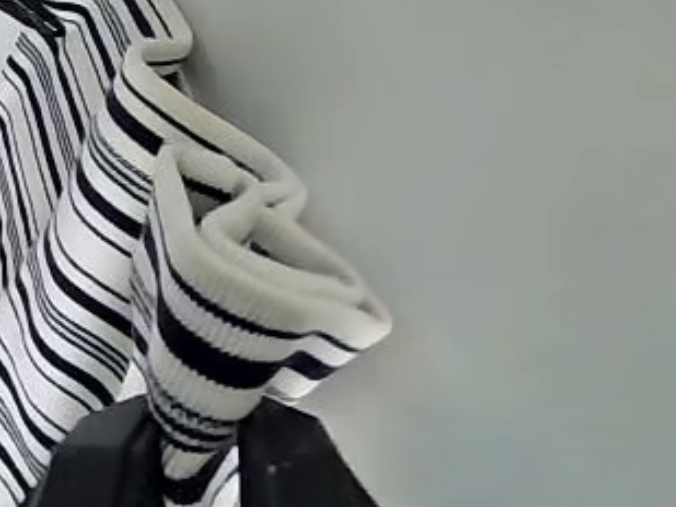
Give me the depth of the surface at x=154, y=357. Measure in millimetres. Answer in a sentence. From the lens, the surface at x=154, y=357 is about 78 millimetres away.
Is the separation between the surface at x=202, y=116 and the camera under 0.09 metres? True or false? False
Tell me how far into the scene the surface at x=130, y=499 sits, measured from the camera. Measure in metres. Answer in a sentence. The surface at x=130, y=499 lies at roughly 0.062 metres from the camera.
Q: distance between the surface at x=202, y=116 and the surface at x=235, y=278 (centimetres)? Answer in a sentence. A straight line from the surface at x=202, y=116 to the surface at x=235, y=278 would be 9.5 centimetres long.
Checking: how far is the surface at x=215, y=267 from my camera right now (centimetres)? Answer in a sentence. The surface at x=215, y=267 sits 7.3 centimetres from the camera.
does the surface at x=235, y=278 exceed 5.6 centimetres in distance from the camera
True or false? True
